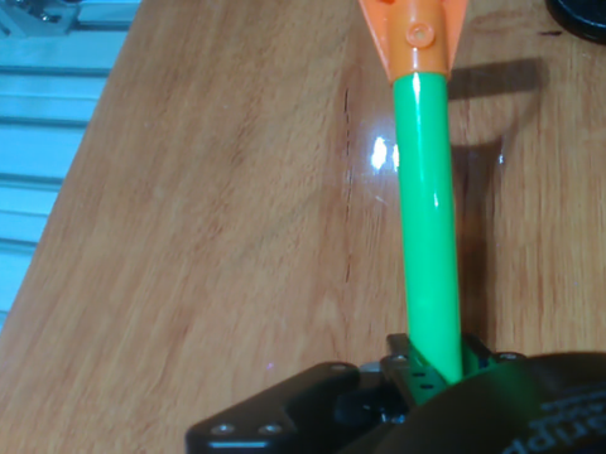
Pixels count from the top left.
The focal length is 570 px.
Query: Distance of the point at 240,54 from the lens, in inches?
Result: It's 15.6 in away.
Query: How far from the camera would you say the green shaft seen at 427,216 is, in inches?
Result: Its depth is about 6.6 in.
Query: What's the range from the camera to the point at 3,125, in inches?
Result: Its depth is about 16.7 in.
Query: Which one is deeper in the image, the point at 436,162 or the point at 211,394?
Result: The point at 211,394 lies farther out.
Query: What's the depth to the point at 338,245, in inches?
Result: 12.3 in.
Query: the depth at the point at 299,295, in inches?
Result: Maybe 12.0 in.
